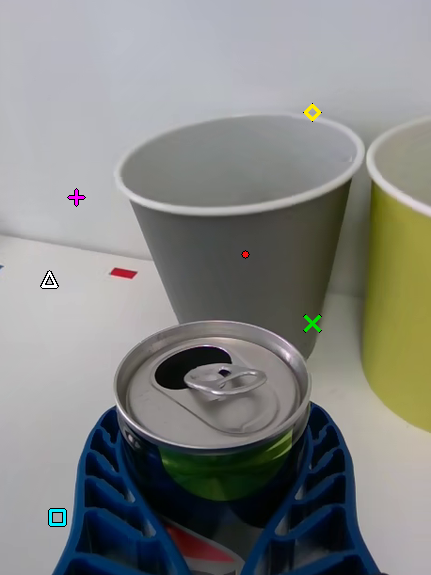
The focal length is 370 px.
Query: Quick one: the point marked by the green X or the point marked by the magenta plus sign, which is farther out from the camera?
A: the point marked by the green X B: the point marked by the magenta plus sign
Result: B
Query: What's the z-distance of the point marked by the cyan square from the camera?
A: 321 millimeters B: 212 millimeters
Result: A
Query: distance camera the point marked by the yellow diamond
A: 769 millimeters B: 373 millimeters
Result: B
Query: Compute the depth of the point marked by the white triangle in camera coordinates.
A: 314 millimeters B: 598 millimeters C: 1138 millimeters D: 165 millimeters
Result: B
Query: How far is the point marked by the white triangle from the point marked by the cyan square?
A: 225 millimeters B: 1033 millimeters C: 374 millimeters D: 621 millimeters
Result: C
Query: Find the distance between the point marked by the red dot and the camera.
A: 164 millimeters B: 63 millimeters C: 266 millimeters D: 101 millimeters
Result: C
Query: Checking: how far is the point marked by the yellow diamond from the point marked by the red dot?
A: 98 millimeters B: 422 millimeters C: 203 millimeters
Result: C
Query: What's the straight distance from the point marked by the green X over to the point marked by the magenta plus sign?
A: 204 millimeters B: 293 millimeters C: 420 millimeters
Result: C
